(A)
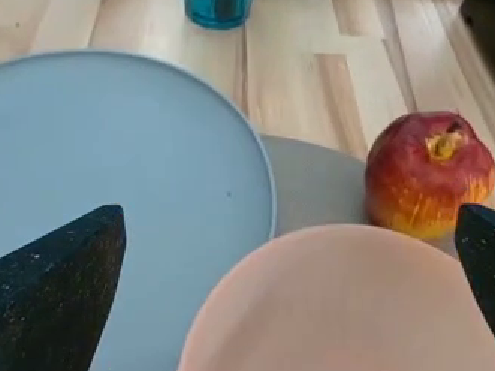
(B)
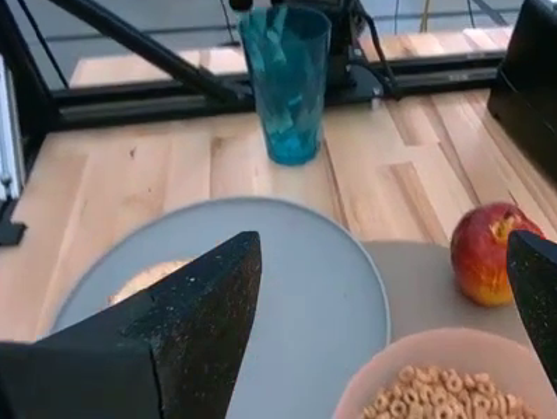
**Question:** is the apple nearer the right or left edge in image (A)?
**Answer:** right

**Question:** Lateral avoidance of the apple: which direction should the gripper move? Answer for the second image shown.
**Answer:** left

